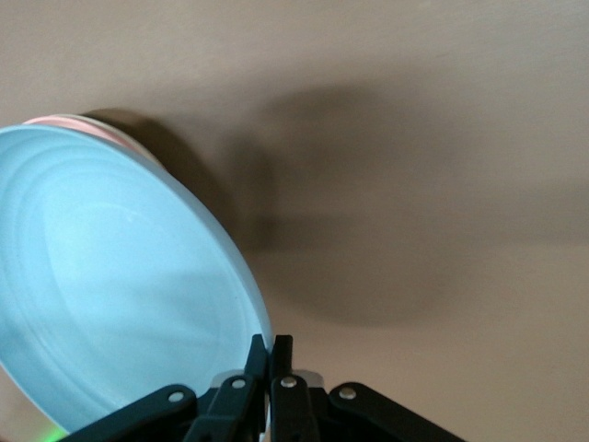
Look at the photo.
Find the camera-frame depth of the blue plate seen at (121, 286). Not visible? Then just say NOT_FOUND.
The depth is 17.4 cm.
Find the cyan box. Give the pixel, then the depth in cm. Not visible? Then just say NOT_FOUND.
NOT_FOUND
